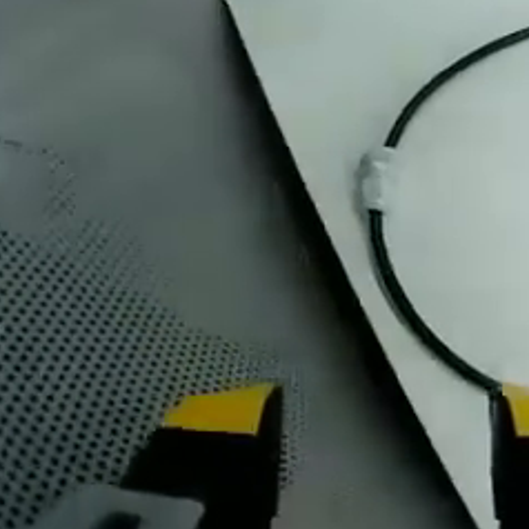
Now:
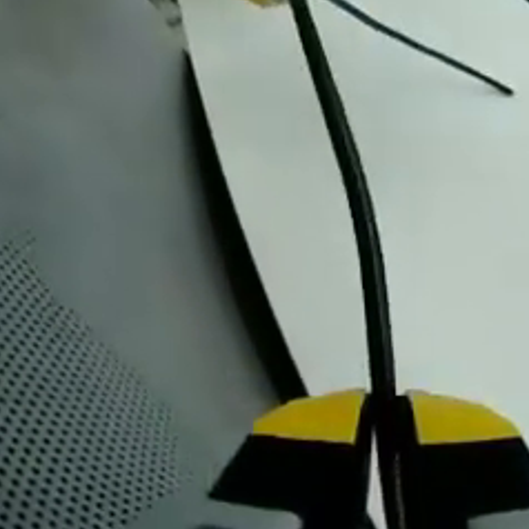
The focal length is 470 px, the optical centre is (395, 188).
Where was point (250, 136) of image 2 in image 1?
[308, 83]
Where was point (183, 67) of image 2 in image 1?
[222, 15]
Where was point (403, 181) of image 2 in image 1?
[500, 105]
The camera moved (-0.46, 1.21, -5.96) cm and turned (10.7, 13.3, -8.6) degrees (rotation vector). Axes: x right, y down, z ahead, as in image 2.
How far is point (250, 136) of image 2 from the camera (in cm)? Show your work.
Match in image 1: (308, 83)
Lens distortion: too large to triangulate
Depth ~ 32.5 cm
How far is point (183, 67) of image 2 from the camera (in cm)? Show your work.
Match in image 1: (222, 15)
Lens distortion: too large to triangulate
Depth ~ 36.7 cm
